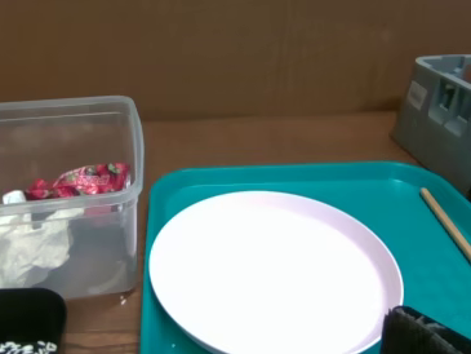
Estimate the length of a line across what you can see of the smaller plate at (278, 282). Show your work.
Actual size ≈ 18.2 cm
Edge pixels: (157, 294), (393, 258)
Size in the image = sqrt((393 - 157)^2 + (294 - 258)^2) = 239 px
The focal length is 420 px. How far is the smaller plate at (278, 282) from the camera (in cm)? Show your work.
Depth = focal length * actual size / size in the image = 420 * 18.2 / 239 = 32.0 cm
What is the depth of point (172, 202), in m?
0.428
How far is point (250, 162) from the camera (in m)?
0.506
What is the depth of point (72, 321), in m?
0.308
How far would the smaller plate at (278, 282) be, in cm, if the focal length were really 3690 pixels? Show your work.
Depth = focal length * actual size / size in the image = 3690 * 18.2 / 239 = 281.0 cm
